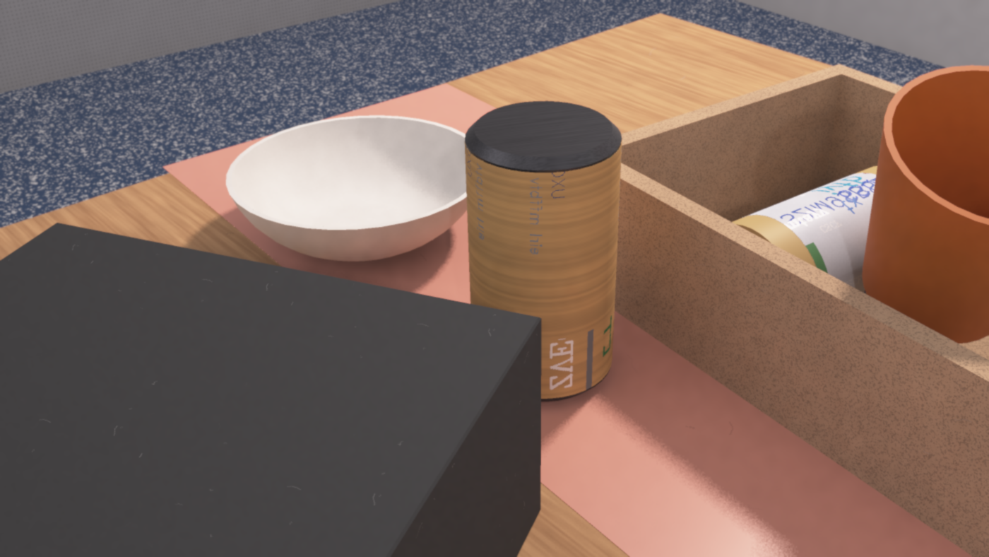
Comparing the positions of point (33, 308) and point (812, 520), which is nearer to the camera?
point (33, 308)

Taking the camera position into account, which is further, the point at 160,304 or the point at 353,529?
the point at 160,304

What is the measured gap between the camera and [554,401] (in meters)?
0.50

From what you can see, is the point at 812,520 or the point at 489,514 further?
the point at 812,520

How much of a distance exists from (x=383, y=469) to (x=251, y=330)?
0.299 feet

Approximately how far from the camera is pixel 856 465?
453mm

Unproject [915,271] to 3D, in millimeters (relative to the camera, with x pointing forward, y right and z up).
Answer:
(446, 170, 3)

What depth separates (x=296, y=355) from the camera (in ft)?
1.23

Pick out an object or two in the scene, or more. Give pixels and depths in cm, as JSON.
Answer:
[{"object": "bowl", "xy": [353, 186], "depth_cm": 67.4}]

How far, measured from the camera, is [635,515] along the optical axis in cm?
43.8

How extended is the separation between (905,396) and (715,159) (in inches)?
8.58

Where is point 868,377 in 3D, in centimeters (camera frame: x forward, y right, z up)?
(43.2, 14.6, -3.9)

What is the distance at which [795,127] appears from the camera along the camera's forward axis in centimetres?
63.2

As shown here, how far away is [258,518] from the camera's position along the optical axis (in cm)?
30.9

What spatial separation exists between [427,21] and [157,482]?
3.36 metres

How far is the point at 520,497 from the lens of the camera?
40.9 cm

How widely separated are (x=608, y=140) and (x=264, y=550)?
22.8 cm

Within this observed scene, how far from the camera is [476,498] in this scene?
0.36m
